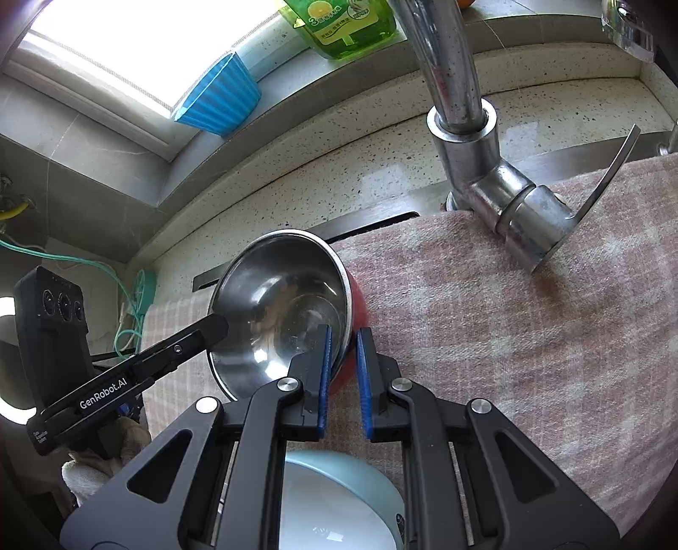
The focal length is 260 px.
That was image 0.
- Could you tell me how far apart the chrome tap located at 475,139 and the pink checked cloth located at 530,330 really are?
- Roughly 10.8 cm in a straight line.
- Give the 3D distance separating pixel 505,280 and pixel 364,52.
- They're about 23.0 cm apart.
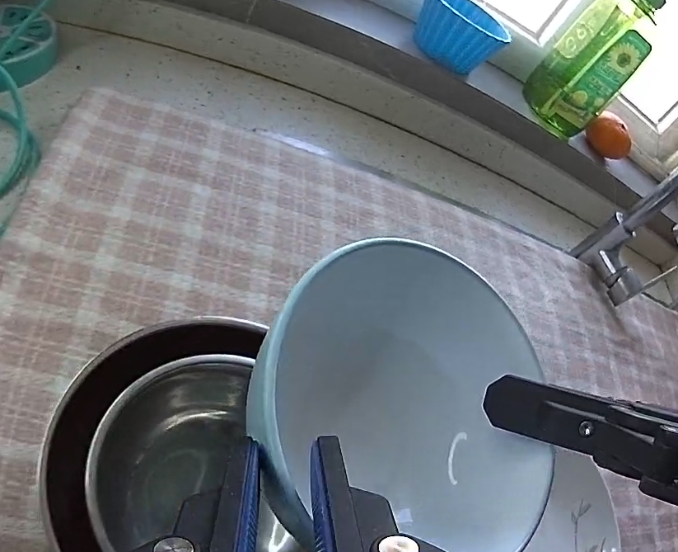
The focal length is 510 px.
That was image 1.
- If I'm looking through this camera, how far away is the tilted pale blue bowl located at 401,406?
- About 17.8 cm from the camera.
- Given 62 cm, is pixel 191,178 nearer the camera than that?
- yes
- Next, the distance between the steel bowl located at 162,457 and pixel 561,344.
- That's roughly 38.1 cm.
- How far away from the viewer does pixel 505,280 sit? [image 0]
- Depth: 13.5 cm.
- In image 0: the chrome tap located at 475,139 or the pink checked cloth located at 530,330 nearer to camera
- the chrome tap
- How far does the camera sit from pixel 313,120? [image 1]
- It's roughly 50.6 cm from the lens.
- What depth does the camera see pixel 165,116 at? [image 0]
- Maybe 31.6 cm.
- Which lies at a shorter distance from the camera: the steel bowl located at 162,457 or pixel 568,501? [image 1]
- The closer one is the steel bowl located at 162,457.
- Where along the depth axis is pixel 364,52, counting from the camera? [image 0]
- It's 18.4 cm away.
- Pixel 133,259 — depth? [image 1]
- Its depth is about 28.3 cm.
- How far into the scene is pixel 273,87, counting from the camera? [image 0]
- 25.2 cm from the camera.
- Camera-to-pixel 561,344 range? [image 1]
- Maybe 44.3 cm.
